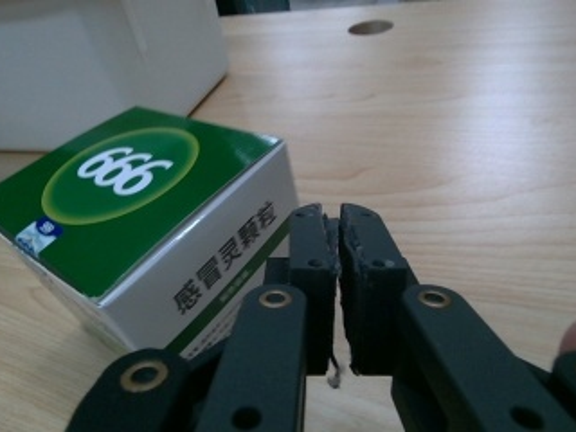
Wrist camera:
distance camera the carton near x=135, y=197
I need it in inches.
=> 5.1 inches.
camera to the surface at x=148, y=119 distance pls
I need it in inches.
=> 6.7 inches.
If I'm looking through this camera, how far away is the surface at x=306, y=272, in inches?
=> 3.0 inches.
From this vantage point, how far off is the surface at x=362, y=116, in inches?
=> 11.2 inches.
